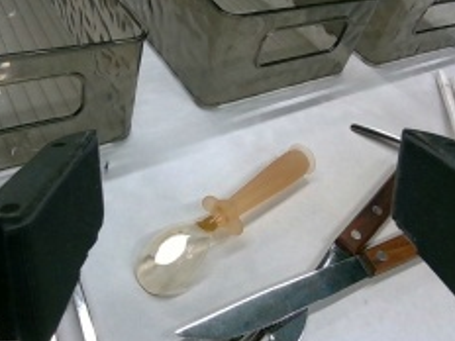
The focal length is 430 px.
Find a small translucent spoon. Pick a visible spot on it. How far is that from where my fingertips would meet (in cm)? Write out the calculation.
Where the fingertips would meet: at (251, 154), depth ≈ 11.4 cm
Small translucent spoon: at (173, 253), depth ≈ 21.6 cm
Forward = object depth − fingertip depth = 21.6 − 11.4 = 10.2 cm
Right of the fingertips ≈ -3.1 cm
Down from the fingertips ≈ 5.8 cm
Distance = √(forward² + right² + down²) = √(10.2² + (-3.1)² + 5.8²) = 12.1 cm
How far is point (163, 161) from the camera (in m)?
0.259
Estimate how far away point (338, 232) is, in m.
0.248
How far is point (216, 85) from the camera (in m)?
0.287
